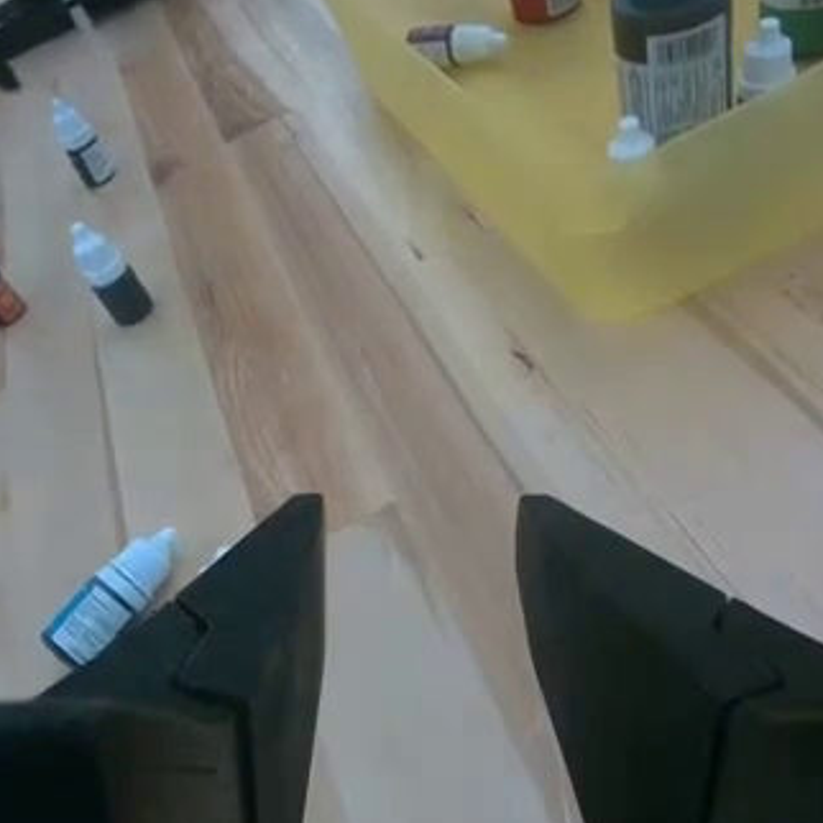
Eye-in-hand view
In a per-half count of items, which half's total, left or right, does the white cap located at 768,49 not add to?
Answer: left
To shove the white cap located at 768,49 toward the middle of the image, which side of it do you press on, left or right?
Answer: right
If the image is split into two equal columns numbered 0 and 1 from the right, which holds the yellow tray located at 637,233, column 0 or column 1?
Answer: column 0
